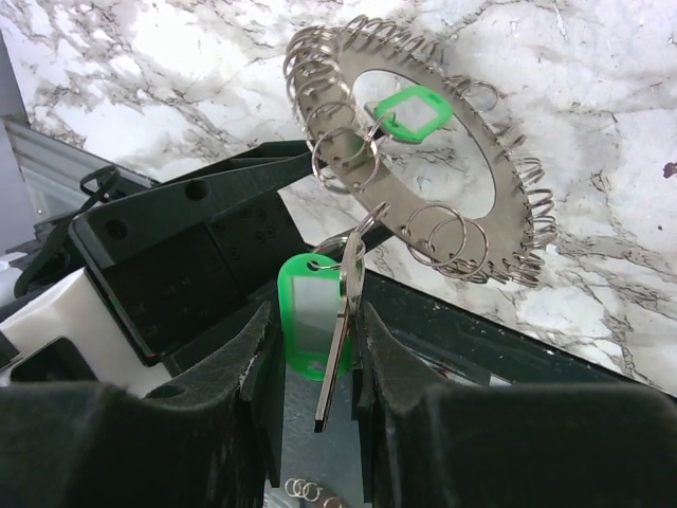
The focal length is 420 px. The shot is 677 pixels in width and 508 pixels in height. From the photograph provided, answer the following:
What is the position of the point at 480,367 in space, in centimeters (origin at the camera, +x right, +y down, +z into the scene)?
(11.5, 9.2, 34.2)

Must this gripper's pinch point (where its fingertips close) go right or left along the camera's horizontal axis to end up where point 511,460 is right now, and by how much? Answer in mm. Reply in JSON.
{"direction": "right", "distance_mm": 18}

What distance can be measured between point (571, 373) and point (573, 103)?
19.1cm

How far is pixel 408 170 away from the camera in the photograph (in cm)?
29.4

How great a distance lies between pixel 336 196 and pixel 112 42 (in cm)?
26.5

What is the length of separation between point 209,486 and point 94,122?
0.504 meters

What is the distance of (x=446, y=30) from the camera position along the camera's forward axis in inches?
9.51

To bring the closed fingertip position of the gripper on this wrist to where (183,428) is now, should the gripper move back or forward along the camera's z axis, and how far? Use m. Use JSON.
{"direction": "back", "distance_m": 0.102}

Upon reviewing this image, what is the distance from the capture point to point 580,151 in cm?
23.6

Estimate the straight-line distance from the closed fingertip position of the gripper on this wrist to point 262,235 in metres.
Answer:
0.075

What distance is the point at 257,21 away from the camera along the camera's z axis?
0.986 ft

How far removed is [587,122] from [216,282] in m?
0.215

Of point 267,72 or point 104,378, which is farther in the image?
point 267,72

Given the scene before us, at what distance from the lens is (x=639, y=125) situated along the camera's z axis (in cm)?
21.7

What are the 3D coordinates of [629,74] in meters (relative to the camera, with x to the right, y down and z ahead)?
(0.147, -0.093, 0.209)

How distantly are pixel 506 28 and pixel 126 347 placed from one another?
24.9 cm

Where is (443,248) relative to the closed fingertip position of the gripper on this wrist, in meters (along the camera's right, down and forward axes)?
(0.049, -0.023, 0.028)

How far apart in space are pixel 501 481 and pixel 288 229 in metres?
0.199

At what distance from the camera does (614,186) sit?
0.235 metres

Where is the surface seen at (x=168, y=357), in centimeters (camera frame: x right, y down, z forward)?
(-6.8, 3.9, 16.3)

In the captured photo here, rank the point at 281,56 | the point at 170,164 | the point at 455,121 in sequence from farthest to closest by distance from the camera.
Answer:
the point at 170,164 → the point at 281,56 → the point at 455,121

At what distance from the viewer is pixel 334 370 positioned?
0.126 m

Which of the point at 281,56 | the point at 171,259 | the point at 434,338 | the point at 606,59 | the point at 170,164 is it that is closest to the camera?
the point at 171,259

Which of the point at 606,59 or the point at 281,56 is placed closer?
the point at 606,59

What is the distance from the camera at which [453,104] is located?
245 mm

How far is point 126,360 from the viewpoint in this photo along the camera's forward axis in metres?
0.168

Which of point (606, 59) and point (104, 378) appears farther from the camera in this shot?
point (606, 59)
